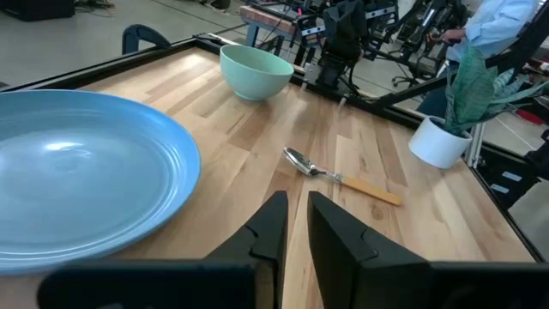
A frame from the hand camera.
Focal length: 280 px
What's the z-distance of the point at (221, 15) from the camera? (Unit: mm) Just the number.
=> 4868
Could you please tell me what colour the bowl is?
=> Light green.
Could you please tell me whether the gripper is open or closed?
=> It is slightly open.
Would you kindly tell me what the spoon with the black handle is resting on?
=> The spoon's handle is actually light brown; it rests on the wooden table.
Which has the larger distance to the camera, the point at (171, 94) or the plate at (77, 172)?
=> point at (171, 94)
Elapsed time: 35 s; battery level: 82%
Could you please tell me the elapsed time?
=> 35 seconds.
